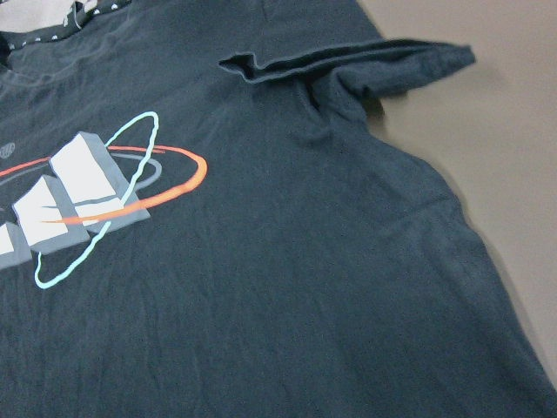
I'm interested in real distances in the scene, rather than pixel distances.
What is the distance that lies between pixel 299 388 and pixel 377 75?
209mm

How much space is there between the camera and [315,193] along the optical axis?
0.884 ft

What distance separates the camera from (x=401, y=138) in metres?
0.273

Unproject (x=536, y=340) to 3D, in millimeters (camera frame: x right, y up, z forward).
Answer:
(128, -66, 200)

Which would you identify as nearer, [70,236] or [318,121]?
[318,121]

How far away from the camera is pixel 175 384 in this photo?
0.788 ft

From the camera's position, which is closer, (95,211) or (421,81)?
(421,81)

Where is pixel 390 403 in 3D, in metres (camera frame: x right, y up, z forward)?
(0.056, -0.099, 0.203)

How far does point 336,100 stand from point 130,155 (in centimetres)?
17.8

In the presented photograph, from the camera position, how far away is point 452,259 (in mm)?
225

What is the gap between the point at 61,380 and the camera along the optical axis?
26.7 centimetres

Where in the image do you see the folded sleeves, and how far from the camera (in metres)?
(348,60), 0.291 metres

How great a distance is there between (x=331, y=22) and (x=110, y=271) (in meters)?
0.271

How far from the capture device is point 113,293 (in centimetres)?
28.4

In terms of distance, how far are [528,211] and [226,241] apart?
184 millimetres

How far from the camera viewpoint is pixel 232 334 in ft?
0.793

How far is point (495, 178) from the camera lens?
0.242 meters

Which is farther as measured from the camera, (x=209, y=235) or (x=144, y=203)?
(x=144, y=203)
